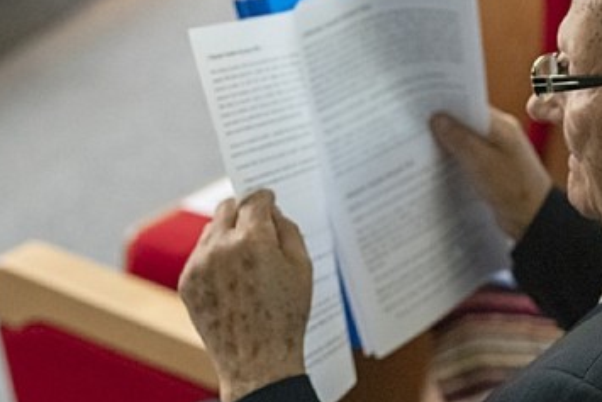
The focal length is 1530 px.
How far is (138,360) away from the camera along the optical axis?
67.4 inches

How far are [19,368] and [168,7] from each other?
2405 millimetres

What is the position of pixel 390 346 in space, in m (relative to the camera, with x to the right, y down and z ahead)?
(0.09, 0.14, 1.48)

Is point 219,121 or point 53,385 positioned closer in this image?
point 219,121

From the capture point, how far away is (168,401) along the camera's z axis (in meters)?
1.73

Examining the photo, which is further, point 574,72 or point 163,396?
point 163,396

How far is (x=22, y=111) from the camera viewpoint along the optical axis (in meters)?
3.62

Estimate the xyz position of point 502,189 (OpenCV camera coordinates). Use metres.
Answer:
(0.20, -0.01, 1.52)

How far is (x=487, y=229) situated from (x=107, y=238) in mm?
1563

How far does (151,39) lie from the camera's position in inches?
156

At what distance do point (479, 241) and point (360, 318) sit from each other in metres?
0.19

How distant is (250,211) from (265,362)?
13cm

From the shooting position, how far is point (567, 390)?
3.40ft

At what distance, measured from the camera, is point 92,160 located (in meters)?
3.35

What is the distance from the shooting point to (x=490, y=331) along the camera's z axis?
65.4 inches

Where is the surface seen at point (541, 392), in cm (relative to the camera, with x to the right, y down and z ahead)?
(17, 13, 105)

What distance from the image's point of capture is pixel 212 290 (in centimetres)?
127

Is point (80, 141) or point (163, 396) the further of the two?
point (80, 141)

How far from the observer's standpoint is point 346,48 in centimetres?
137

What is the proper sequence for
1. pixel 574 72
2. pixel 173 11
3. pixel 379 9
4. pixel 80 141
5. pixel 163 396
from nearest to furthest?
pixel 574 72 → pixel 379 9 → pixel 163 396 → pixel 80 141 → pixel 173 11

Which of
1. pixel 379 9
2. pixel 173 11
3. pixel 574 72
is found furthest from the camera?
pixel 173 11

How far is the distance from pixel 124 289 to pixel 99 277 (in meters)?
0.05

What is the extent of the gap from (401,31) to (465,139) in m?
0.15
